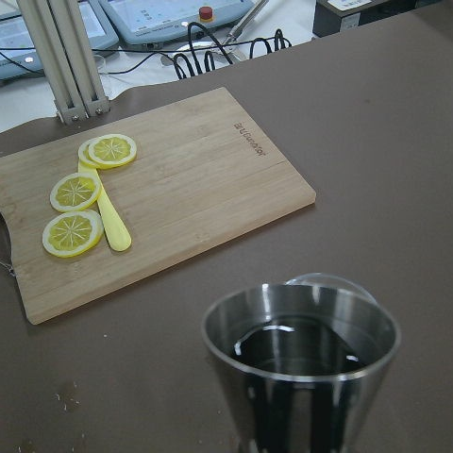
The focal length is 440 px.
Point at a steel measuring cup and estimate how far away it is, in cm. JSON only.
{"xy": [300, 386], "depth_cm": 19.3}
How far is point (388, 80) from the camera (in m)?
0.681
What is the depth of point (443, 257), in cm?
48.0
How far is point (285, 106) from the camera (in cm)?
63.7
